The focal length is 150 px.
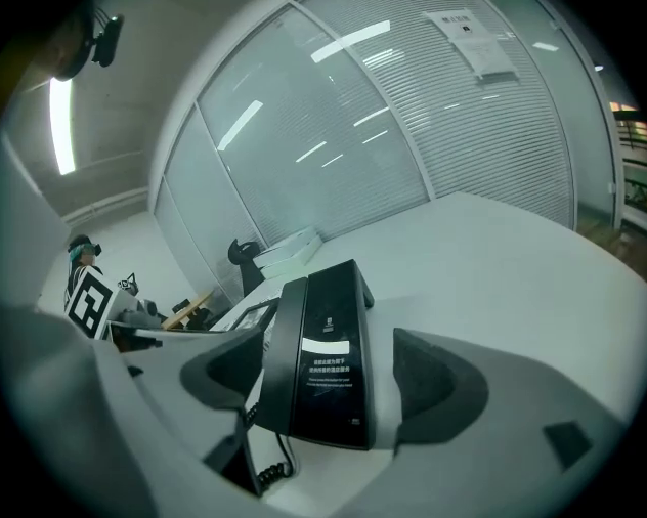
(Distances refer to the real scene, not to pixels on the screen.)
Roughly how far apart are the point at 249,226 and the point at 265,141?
61.2 centimetres

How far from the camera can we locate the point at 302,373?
13.0 centimetres

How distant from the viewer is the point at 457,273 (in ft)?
0.66

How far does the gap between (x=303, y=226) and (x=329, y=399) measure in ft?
2.98

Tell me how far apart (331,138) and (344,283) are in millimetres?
798

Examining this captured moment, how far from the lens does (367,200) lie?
29.35 inches

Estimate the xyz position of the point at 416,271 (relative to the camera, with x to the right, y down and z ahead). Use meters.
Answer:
(0.175, 0.025, 0.267)

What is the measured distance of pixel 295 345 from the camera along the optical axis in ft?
0.51

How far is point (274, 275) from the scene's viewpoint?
0.73m

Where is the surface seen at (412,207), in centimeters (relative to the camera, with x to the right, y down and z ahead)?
(43.7, -25.4, 68.0)

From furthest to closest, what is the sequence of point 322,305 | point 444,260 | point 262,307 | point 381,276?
1. point 262,307
2. point 381,276
3. point 444,260
4. point 322,305

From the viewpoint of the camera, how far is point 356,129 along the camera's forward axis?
602mm

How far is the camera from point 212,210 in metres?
1.18

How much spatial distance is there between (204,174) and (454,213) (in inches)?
66.52

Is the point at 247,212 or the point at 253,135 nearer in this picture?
the point at 253,135

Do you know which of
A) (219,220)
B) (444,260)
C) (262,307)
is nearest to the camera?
(444,260)

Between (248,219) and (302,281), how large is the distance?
1.06 meters

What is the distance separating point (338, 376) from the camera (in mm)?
114

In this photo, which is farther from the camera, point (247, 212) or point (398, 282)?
point (247, 212)

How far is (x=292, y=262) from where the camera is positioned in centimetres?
67.0

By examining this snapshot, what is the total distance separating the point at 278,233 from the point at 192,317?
1.88m

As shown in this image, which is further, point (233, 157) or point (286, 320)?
point (233, 157)

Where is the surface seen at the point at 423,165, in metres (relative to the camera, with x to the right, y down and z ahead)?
(0.454, -0.425, 0.566)
